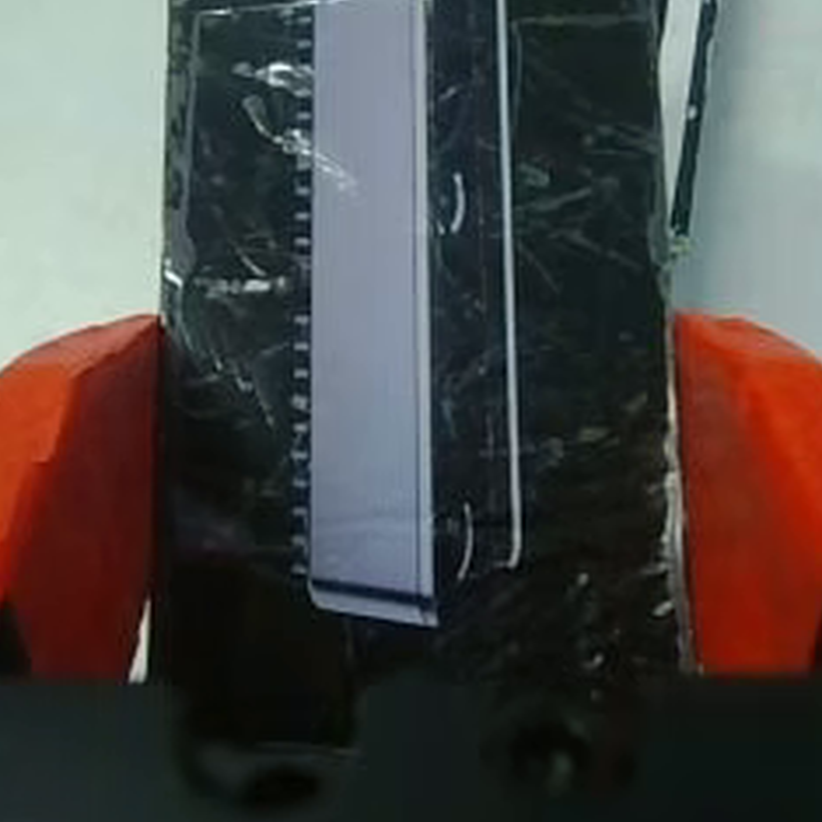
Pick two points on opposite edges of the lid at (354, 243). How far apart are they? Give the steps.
Actual size ≈ 5.7 cm
Edges: (168, 251), (667, 232)
Size in the image = √((667 − 168)² + (251 − 232)²) = 499 px
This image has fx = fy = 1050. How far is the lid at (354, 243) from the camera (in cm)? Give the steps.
Depth = focal length × actual size / size in the image = 1050 × 5.7 / 499 = 12.0 cm
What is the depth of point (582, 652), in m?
0.108
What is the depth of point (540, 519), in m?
0.112
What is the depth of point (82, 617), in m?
0.095
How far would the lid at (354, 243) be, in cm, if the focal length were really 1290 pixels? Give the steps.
Depth = focal length × actual size / size in the image = 1290 × 5.7 / 499 = 14.7 cm
